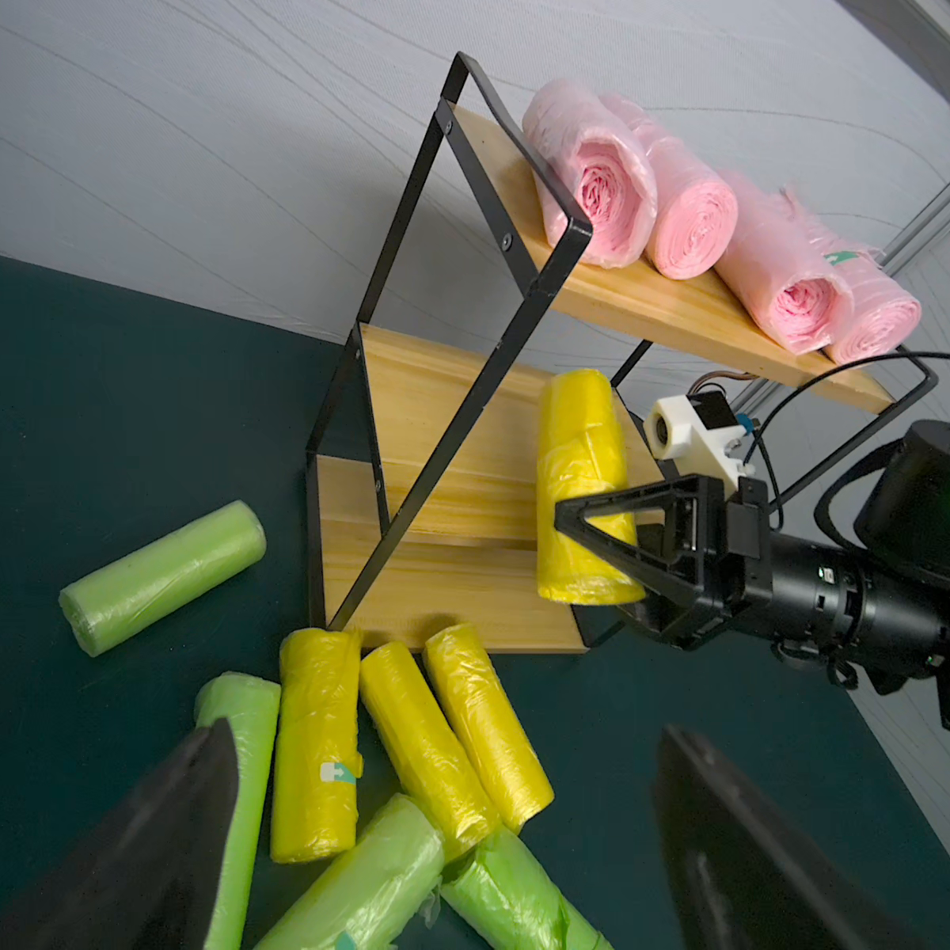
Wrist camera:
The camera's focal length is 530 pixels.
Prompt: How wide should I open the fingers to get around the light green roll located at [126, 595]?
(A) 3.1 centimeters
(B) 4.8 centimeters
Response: B

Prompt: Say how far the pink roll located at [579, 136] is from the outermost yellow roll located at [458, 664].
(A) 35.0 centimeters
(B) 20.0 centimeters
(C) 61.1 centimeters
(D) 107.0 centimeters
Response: A

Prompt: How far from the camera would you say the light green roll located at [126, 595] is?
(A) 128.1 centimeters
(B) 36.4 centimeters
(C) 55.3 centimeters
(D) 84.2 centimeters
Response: B

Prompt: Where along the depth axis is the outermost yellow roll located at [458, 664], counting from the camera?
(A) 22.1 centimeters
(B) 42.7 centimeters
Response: B

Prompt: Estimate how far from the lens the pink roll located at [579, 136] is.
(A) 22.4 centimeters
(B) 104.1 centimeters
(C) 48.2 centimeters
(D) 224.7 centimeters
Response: A

